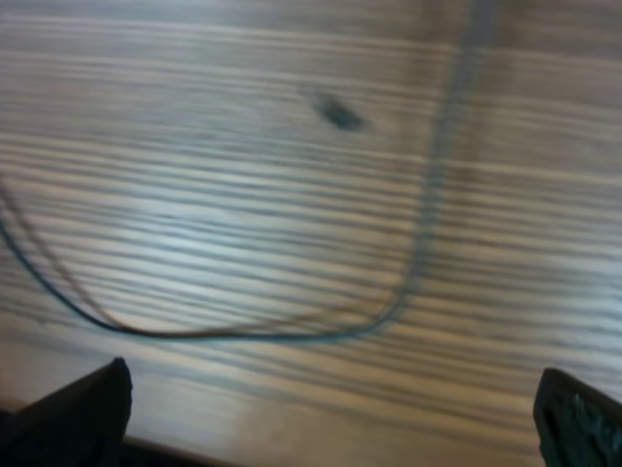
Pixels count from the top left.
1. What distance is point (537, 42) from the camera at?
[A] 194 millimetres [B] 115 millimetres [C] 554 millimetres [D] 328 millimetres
[B]
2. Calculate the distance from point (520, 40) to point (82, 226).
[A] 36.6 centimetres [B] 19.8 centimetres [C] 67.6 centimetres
[B]
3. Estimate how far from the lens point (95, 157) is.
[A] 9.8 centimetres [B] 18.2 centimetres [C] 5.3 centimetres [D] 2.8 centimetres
[B]
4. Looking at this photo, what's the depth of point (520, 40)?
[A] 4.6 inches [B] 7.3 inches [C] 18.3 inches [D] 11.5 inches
[A]
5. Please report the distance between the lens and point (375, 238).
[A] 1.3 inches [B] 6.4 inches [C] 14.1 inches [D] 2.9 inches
[B]
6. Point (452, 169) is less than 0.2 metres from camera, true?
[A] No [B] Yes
[B]
